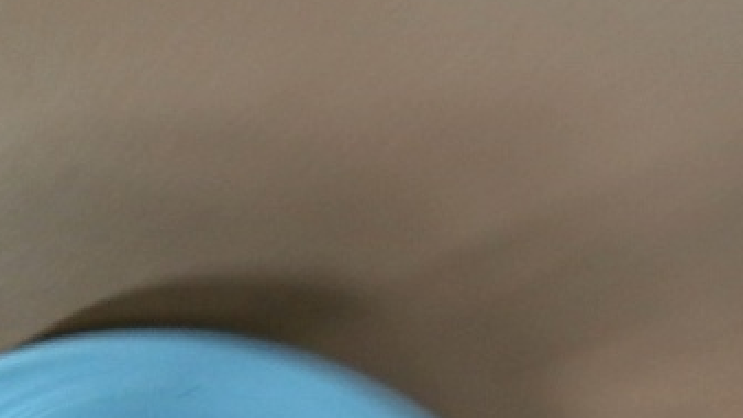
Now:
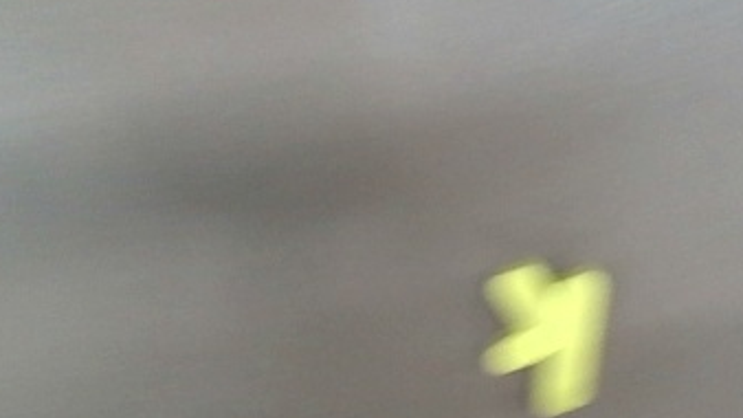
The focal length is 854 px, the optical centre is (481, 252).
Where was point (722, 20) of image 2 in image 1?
out of view
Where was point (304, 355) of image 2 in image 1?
out of view
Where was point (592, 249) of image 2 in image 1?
out of view
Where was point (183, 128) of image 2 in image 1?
out of view
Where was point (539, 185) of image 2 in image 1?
out of view
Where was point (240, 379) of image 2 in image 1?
out of view
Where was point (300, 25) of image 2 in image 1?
out of view
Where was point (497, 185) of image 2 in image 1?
out of view
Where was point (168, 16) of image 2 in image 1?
out of view
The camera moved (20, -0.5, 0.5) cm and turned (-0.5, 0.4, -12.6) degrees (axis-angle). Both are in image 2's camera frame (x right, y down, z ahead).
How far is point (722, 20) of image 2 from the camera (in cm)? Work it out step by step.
In image 1: out of view, so can't triangulate
Estimated depth ≈ 18.3 cm
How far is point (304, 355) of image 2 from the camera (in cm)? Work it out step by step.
In image 1: out of view, so can't triangulate
Estimated depth ≈ 20.4 cm
